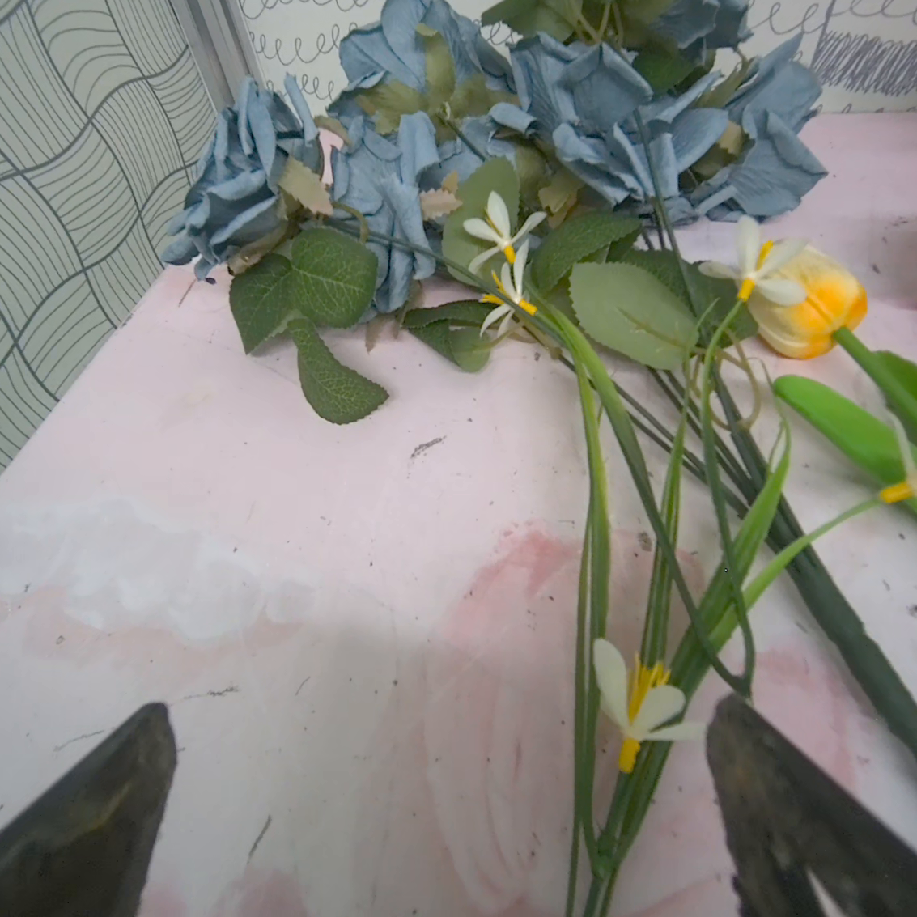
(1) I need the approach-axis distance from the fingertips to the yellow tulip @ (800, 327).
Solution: Roughly 12.4 centimeters
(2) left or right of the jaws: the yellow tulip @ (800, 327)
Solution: Right
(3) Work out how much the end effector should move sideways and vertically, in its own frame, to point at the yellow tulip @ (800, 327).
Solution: Right by 12.7 centimeters, up by 3.0 centimeters
